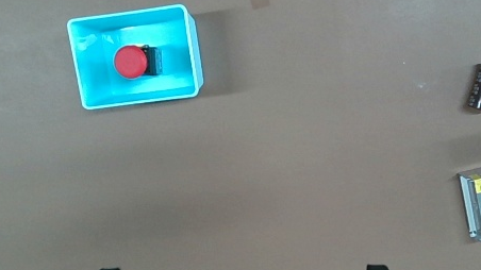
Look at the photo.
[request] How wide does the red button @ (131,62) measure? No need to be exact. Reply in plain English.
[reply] 4 cm or so.
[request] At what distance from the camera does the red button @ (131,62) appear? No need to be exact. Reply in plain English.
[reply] I'd estimate 48 cm.
